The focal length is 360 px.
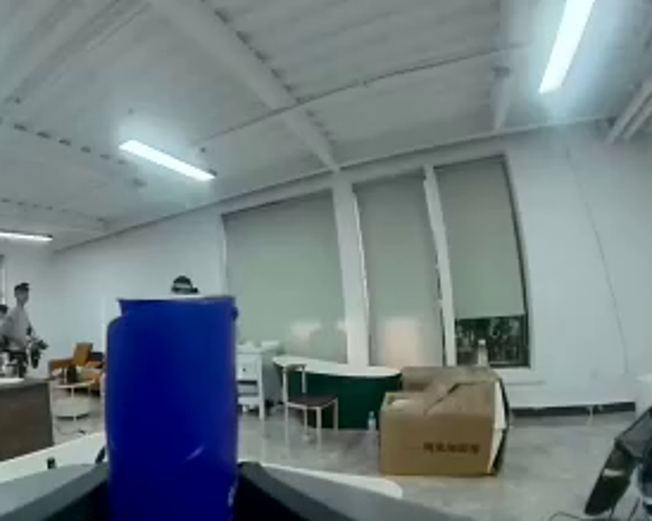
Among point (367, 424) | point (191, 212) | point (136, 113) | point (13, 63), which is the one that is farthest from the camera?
point (191, 212)

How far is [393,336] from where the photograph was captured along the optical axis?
4.135 m

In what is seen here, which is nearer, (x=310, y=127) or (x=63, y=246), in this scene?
(x=310, y=127)

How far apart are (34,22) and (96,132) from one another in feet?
4.691

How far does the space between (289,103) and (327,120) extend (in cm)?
70.1

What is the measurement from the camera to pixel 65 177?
3352 millimetres

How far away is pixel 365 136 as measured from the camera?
397.9cm

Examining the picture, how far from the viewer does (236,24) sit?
2032mm

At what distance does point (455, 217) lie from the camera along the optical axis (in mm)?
4050

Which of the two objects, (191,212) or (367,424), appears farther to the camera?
(191,212)

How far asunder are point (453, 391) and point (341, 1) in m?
2.503

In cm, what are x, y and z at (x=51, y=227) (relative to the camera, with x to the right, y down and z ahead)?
(-398.5, -59.4, 427.9)

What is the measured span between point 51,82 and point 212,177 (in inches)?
70.36

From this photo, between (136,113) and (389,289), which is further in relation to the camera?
(389,289)

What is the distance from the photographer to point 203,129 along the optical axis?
10.599ft

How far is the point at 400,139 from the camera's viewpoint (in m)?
3.927

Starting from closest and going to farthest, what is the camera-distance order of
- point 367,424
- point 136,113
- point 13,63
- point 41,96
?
point 13,63 < point 41,96 < point 136,113 < point 367,424

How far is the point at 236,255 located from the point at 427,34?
335.5 centimetres

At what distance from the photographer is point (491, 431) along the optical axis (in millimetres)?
2301

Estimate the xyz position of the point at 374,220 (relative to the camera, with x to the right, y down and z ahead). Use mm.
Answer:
(563, -460, 4331)

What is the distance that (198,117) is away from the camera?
3005 millimetres

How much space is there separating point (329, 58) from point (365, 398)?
113.22 inches

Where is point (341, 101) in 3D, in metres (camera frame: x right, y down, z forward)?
(0.190, -1.397, 3.200)
